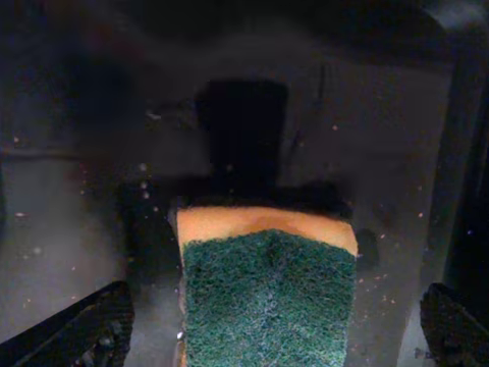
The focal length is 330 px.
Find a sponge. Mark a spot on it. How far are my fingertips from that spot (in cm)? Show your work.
Where the fingertips would meet: at (274, 301), depth ≈ 9.5 cm
Sponge: at (269, 278), depth ≈ 8.8 cm
Ahead = object depth - fingertip depth = 8.8 - 9.5 = -0.7 cm
Right of the fingertips ≈ -0.1 cm
Down from the fingertips ≈ -0.8 cm
Straight-line distance = √(ahead² + right² + down²) = √((-0.7)² + (-0.1)² + (-0.8)²) = 1.1 cm
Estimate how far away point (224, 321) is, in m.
0.088
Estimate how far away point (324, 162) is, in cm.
11.2
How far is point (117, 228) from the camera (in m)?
0.108
